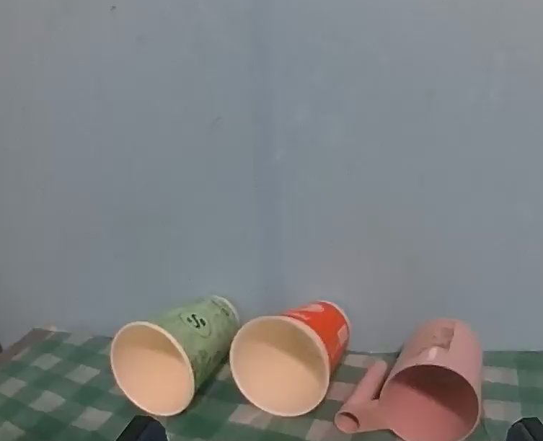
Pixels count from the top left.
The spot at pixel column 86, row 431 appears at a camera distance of 33.4 cm.
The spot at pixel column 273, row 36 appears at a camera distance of 40.0 cm.
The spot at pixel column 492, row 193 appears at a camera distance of 36.8 cm.
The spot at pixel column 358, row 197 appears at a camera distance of 40.8 cm.
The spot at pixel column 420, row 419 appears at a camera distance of 30.8 cm.
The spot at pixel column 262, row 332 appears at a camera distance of 35.8 cm.
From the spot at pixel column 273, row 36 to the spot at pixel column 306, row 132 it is 10.0 cm.
